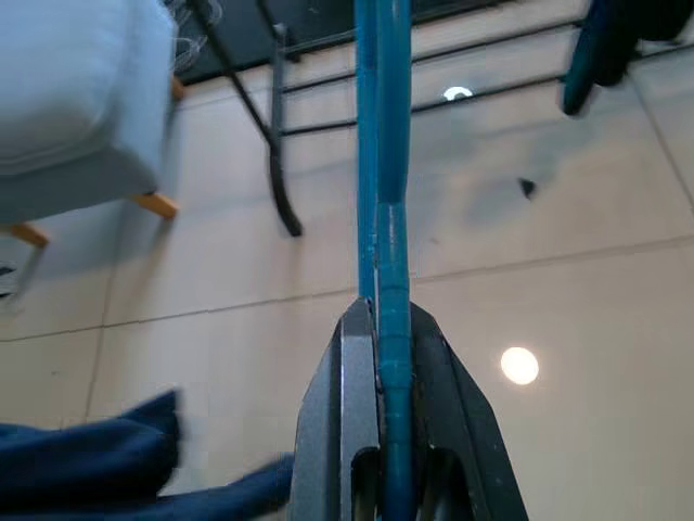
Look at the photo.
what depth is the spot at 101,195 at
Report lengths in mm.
836mm.
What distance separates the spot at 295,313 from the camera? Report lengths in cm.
82.6cm.
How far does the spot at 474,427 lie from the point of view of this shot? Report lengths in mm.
71mm from the camera.
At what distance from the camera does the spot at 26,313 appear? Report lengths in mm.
That's 993mm.
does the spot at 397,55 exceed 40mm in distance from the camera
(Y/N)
Y
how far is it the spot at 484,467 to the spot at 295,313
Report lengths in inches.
Just about 30.5in.
